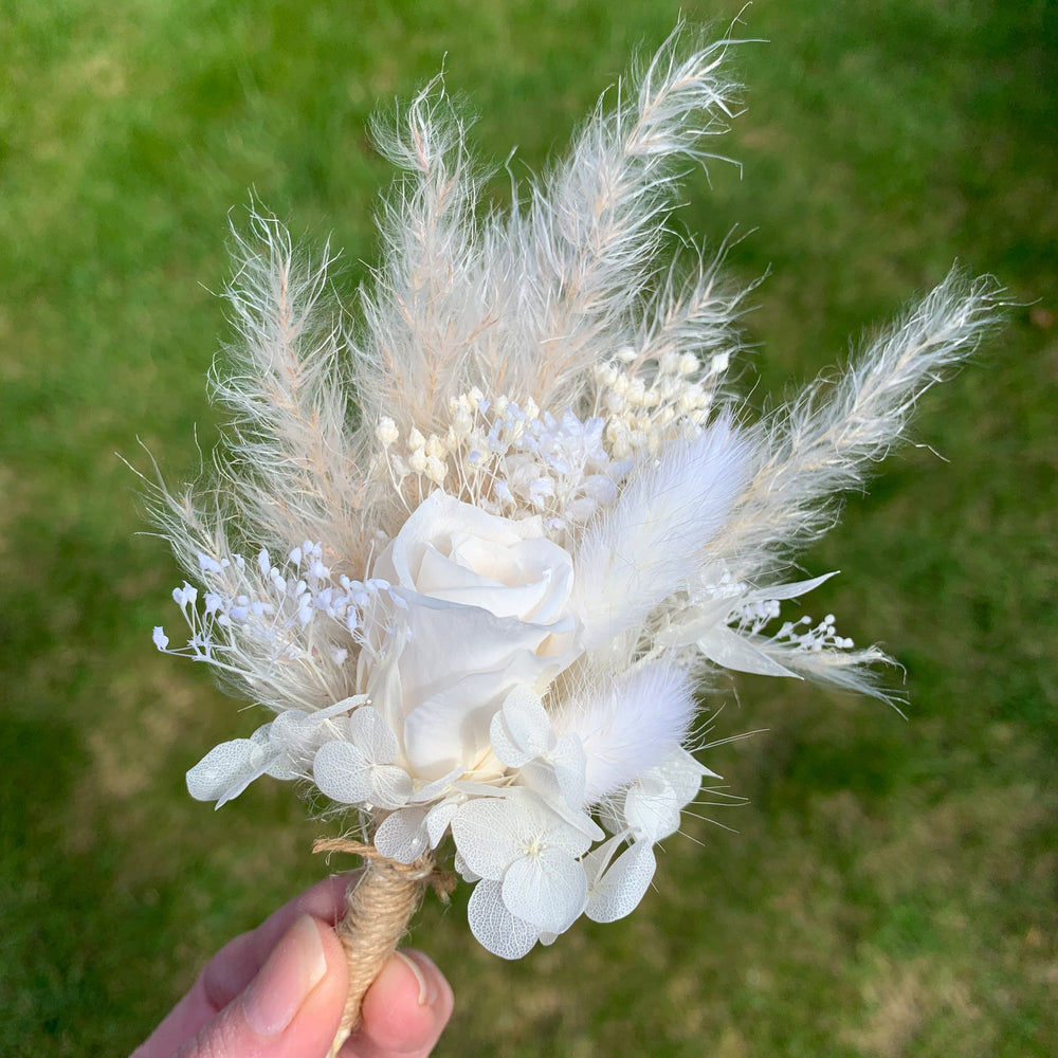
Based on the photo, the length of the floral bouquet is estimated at 7.0 in.
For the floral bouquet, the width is 4.7 in.
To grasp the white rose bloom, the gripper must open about 1.3 in.
